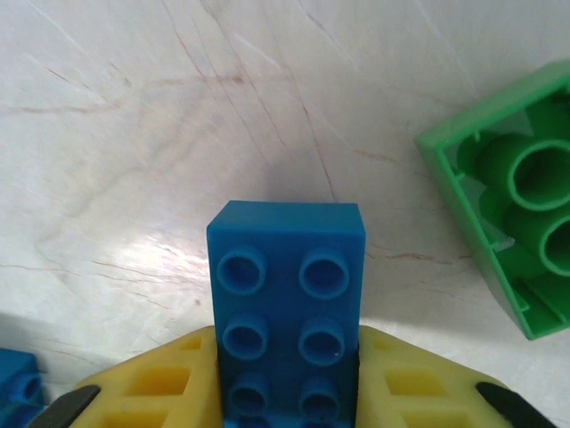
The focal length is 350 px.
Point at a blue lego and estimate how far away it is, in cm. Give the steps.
Position in the image: (288, 260)
Opposite edges: (215, 314), (358, 314)
Span in pixels = 358 − 215 = 143 px
Real span ≈ 3.0 cm
Distance from the camera = focal length × real span / span in pixels = 350 × 3.0 / 143 = 7.3 cm
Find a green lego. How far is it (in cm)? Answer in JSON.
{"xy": [497, 160], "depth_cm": 7.1}
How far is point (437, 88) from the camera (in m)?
0.083
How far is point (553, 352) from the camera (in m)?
0.099
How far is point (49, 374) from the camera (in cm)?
13.3
